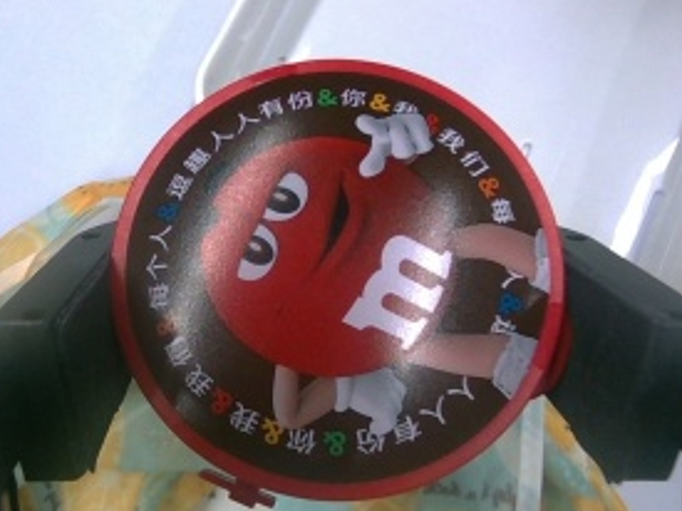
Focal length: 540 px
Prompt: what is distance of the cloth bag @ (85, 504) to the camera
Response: 8.4 in

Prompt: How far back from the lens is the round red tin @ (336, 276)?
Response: 3.5 in

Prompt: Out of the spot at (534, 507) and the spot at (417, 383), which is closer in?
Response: the spot at (417, 383)

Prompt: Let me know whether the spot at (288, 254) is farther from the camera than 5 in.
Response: no

